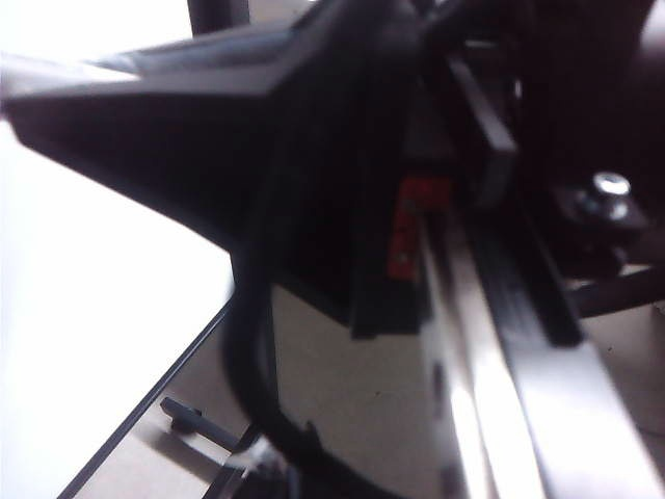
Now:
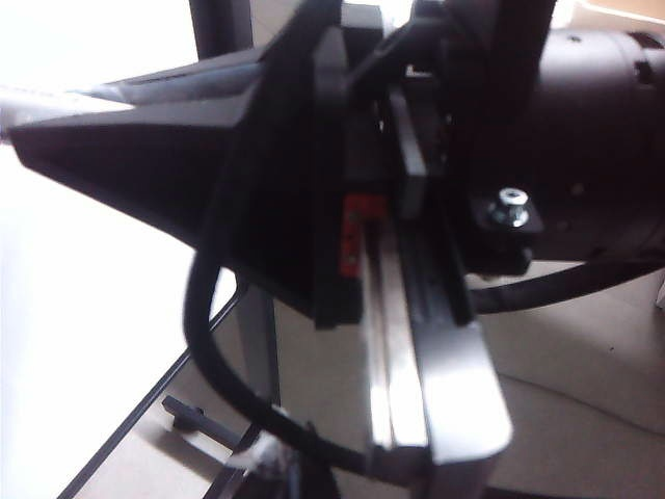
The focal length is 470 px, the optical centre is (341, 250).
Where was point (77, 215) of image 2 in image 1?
[77, 214]
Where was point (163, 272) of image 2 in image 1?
[163, 272]
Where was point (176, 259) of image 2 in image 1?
[176, 259]
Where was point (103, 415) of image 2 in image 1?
[103, 415]
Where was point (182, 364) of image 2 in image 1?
[181, 364]
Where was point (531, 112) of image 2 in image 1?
moved
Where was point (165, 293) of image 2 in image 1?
[165, 293]
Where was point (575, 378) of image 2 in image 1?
hidden
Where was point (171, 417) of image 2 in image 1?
[169, 418]
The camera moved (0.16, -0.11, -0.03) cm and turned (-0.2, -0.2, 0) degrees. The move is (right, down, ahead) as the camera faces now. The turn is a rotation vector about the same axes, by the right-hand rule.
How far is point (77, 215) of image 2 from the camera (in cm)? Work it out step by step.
Match in image 1: (77, 214)
Lens distortion: small
Without the rotation = (77, 214) rotated by (0.2, 0.2, 0) degrees = (79, 212)
Shift in y = 212 - 215 = -3 px, too small to triangulate
Estimated depth ≈ 24.6 cm
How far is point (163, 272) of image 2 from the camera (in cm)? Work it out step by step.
Match in image 1: (163, 272)
Lens distortion: small
Without the rotation = (163, 272) rotated by (0.2, 0.2, 0) degrees = (165, 270)
Shift in x = 165 - 163 = 2 px, too small to triangulate
Estimated depth ≈ 32.8 cm
